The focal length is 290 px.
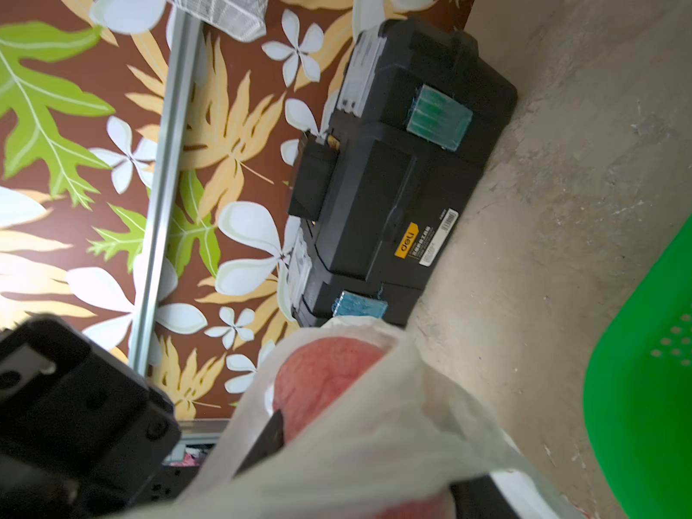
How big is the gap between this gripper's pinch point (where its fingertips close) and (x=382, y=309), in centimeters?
33.9

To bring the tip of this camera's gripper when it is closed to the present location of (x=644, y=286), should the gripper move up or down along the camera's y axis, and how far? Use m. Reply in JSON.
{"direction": "up", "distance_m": 0.037}

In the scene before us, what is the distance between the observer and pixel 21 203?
0.45 metres

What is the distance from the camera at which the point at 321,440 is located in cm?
7.1

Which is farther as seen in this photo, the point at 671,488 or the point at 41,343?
the point at 671,488

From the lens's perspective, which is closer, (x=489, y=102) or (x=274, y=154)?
(x=489, y=102)

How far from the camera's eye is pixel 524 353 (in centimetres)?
29.7

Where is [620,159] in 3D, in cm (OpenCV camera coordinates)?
(24.4, -8.3, 24.8)

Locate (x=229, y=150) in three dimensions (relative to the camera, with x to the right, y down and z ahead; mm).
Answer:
(-198, -174, 506)

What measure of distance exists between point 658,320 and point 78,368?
0.26m

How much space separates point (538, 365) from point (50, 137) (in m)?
0.68

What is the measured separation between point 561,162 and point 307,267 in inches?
12.87

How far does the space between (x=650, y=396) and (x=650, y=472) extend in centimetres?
3.4

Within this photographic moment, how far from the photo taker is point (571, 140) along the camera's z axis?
0.29 meters

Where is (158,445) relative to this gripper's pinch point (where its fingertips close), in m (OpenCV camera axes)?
(-0.078, 0.018, 0.022)

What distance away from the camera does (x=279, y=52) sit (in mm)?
475

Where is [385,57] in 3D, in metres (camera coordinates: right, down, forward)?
(0.043, -0.204, 0.313)

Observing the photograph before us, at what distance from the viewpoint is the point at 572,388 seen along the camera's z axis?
0.25 metres

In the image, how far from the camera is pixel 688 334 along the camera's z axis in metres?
0.14

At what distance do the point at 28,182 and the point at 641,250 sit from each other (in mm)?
743

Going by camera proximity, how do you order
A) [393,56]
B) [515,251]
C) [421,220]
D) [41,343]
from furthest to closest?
[421,220]
[515,251]
[393,56]
[41,343]

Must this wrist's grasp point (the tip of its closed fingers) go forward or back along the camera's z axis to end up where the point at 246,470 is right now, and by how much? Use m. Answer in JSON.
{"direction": "back", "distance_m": 0.029}

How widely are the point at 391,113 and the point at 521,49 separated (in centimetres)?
21.1

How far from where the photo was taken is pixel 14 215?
454 mm

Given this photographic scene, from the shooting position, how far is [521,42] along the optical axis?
371 mm

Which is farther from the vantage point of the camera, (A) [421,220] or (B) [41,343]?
(A) [421,220]

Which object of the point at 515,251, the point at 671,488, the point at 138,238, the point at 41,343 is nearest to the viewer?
the point at 41,343
